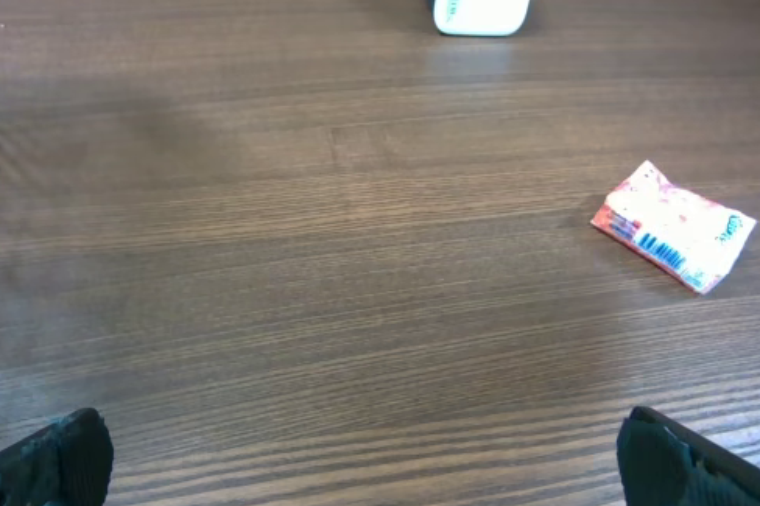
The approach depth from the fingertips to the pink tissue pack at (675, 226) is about 196 mm.
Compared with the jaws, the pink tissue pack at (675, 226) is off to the right.
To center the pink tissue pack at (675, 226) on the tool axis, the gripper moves 175 mm right and 39 mm down.
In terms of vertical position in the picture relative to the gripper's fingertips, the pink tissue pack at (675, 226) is further up.
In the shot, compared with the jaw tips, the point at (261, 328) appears higher.
